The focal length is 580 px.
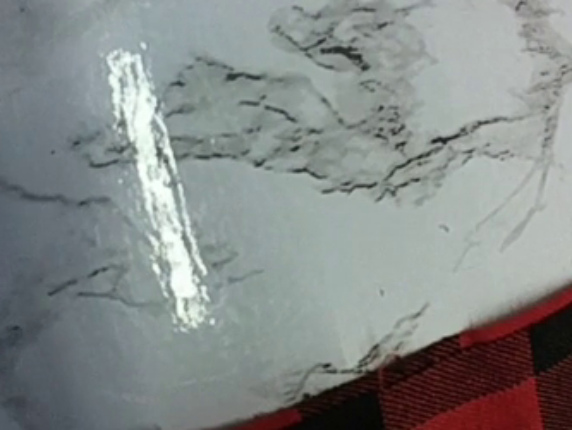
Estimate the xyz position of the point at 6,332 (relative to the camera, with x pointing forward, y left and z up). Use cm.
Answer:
(8.9, 4.7, -2.0)

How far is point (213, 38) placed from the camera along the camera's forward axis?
0.322ft

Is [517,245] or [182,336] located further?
[517,245]

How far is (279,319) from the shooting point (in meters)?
0.11

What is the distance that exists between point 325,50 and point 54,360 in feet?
0.24

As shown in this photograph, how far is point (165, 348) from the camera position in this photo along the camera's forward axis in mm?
99

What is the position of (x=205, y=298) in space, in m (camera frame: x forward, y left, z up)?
(0.101, 0.014, -0.015)

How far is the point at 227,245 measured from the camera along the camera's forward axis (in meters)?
0.10

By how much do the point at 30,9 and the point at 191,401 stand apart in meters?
0.07

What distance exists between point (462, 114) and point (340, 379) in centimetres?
6.0

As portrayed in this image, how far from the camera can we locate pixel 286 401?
0.351 ft

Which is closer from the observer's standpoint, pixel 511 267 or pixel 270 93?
pixel 270 93

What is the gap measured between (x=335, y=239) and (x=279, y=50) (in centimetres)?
3.7

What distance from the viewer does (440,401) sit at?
11.4 cm

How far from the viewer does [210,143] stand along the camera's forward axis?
99mm

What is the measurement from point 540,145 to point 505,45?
0.02 metres

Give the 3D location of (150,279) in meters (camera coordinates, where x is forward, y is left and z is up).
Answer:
(0.097, 0.023, -0.011)

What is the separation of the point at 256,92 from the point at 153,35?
0.02 meters

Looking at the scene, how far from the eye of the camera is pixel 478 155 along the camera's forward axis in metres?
0.12

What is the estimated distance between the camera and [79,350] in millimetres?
93
